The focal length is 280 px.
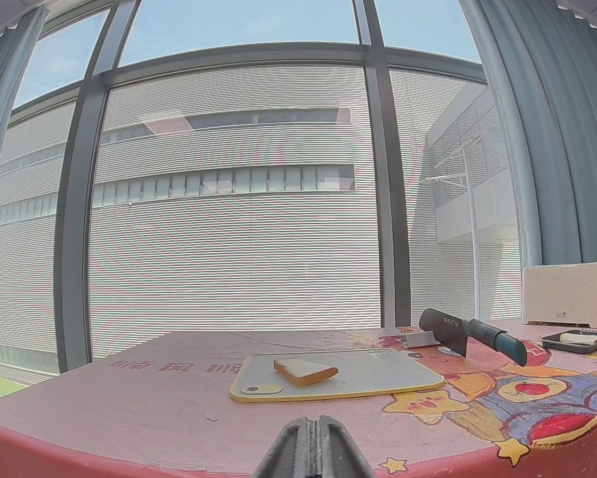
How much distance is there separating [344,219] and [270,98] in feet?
2.189

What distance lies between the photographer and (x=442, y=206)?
1.127 meters

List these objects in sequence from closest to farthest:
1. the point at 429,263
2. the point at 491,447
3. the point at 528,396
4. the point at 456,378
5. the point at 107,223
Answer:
the point at 491,447
the point at 528,396
the point at 456,378
the point at 429,263
the point at 107,223

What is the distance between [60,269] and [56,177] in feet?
1.779

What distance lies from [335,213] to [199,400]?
97.9 cm

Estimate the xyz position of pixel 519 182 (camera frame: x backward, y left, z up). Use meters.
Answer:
(-1.007, -0.937, 0.271)

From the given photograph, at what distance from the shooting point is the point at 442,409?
0.708 feet

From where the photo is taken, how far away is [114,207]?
3.978 feet

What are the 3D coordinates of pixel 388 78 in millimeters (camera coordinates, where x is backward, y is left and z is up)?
(-1170, -400, 738)

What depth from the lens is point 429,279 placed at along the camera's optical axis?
1080 millimetres

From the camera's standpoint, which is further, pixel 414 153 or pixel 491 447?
pixel 414 153

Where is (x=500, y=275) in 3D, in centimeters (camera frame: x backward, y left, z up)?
(-107.3, -90.3, -13.9)

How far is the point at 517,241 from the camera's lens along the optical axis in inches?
43.00

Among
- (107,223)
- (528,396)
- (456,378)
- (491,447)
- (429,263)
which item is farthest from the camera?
(107,223)

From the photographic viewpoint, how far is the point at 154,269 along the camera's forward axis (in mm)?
1153

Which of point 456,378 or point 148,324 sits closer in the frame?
point 456,378

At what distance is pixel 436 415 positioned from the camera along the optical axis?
0.207 meters

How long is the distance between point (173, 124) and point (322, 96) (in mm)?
708

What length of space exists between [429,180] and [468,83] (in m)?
0.642

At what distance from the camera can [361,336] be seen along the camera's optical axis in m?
0.618

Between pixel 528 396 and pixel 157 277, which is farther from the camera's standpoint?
pixel 157 277

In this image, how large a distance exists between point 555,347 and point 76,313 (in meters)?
1.669

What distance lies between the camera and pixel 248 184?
1.193 metres
